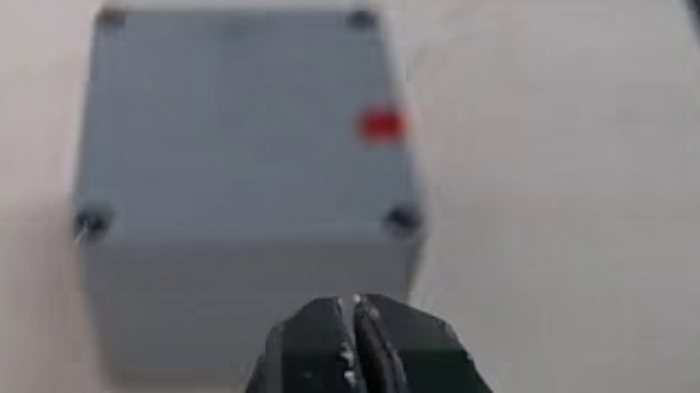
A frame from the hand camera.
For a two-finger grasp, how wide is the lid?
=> 7.0 centimeters
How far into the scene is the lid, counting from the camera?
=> 19.0 centimeters
